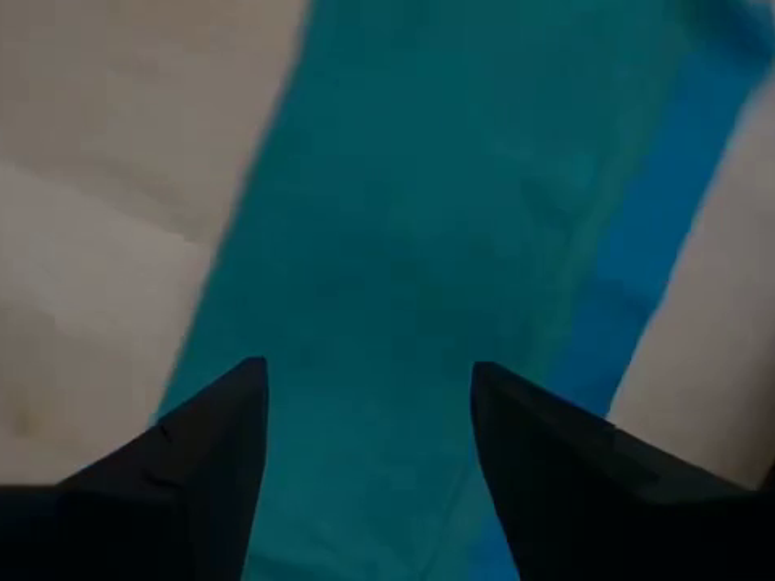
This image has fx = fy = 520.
### Tell me whether the jaws would still fall short of the teal-green plastic bag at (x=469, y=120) once pushed 0.08 m along their axis.
(1) No
(2) Yes
(2) Yes

### Which way is the teal-green plastic bag from the fingertips, left or right, and how far?
(1) right by 0.04 m
(2) left by 0.04 m
(1) right by 0.04 m

